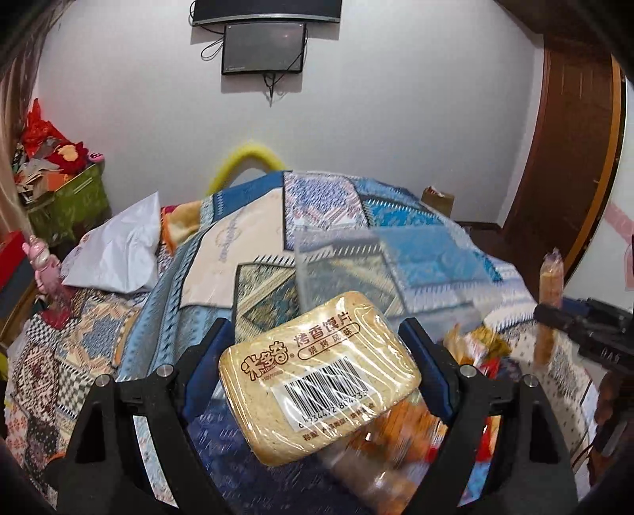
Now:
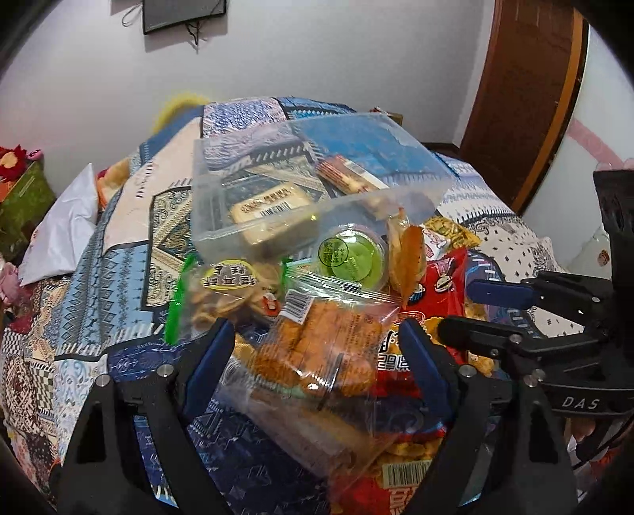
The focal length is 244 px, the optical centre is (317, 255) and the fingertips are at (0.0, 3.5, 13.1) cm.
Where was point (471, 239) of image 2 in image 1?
[504, 349]
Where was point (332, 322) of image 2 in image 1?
[406, 415]
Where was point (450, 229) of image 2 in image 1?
[490, 340]
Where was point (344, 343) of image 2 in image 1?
[413, 428]
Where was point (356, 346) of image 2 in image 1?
[420, 430]
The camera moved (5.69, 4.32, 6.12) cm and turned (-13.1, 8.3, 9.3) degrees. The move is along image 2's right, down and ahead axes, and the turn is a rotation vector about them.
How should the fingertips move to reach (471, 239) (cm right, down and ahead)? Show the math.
In image 1: (504, 349)
Lens distortion: too large to triangulate
Estimated depth: about 21.8 cm
Right of the camera: about 16.0 cm
Down from the camera: about -1.7 cm
From the fingertips = (right, down, depth) - fingertips = (16.0, -1.7, 21.8) - (0.0, 3.5, 13.1) = (16.0, -5.2, 8.7) cm
Between the fingers? no
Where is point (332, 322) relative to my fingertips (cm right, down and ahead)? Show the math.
In image 1: (406, 415)
Lens distortion: too large to triangulate
Estimated depth: about 13.3 cm
Right of the camera = (x - centre x) * depth / focal length = (332 - 317) * 13.3 / 244 = 0.8 cm
Down from the camera = (y - centre y) * depth / focal length = (322 - 255) * 13.3 / 244 = 3.7 cm
From the fingertips = (right, down, depth) - fingertips = (0.8, 3.7, 13.3) - (0.0, 3.5, 13.1) = (0.8, 0.2, 0.2) cm
Between the fingers? yes
